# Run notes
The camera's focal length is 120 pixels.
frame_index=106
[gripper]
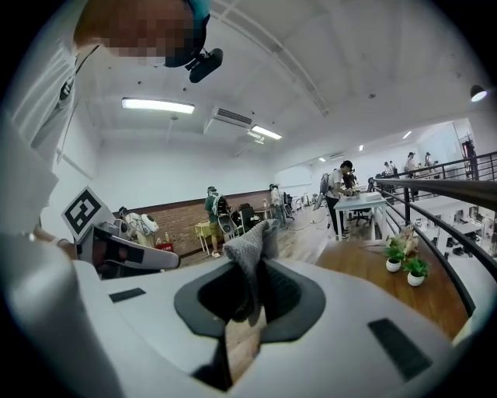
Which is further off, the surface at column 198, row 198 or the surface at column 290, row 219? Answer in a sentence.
It's the surface at column 290, row 219.
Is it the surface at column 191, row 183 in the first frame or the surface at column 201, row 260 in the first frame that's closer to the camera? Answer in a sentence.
The nearer one is the surface at column 201, row 260 in the first frame.
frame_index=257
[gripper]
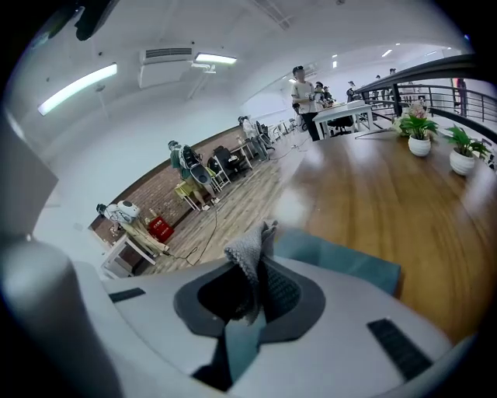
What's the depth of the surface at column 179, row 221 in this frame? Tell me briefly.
Roughly 2.61 m.
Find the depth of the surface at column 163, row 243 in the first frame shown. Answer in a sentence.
I'd estimate 2.13 m.
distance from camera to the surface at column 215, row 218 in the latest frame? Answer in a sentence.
It's 1.99 m away.
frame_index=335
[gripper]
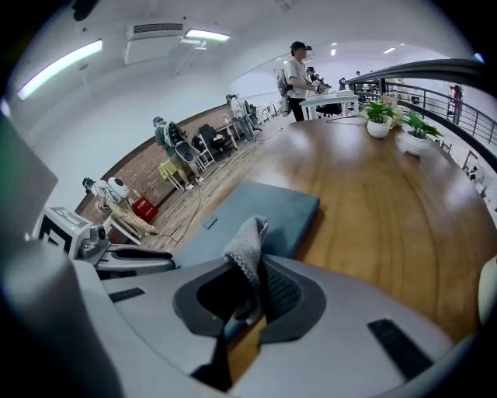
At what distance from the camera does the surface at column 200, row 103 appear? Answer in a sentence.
It's about 2.69 m away.
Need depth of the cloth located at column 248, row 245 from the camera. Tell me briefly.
0.08 m from the camera.
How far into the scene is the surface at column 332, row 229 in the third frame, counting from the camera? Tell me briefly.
Maybe 0.12 m.
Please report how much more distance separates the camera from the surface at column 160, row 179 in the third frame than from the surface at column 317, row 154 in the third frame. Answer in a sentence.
The surface at column 160, row 179 in the third frame sits 2.11 m further back.
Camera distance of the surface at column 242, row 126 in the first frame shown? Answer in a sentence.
I'd say 2.35 m.
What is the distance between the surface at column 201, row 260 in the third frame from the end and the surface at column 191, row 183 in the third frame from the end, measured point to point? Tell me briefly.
About 1.88 m apart.
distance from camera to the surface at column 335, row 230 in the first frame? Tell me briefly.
About 2.11 m from the camera.
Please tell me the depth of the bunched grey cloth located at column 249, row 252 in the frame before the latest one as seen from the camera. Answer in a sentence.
I'd estimate 0.08 m.
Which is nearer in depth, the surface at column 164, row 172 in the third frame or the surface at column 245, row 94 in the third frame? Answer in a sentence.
The nearer one is the surface at column 164, row 172 in the third frame.
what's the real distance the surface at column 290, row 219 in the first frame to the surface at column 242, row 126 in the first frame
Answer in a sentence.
They're about 3.71 m apart.
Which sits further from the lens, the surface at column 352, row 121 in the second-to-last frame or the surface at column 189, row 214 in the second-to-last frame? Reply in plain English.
Farther: the surface at column 189, row 214 in the second-to-last frame
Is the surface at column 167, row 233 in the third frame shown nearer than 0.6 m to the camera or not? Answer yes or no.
no
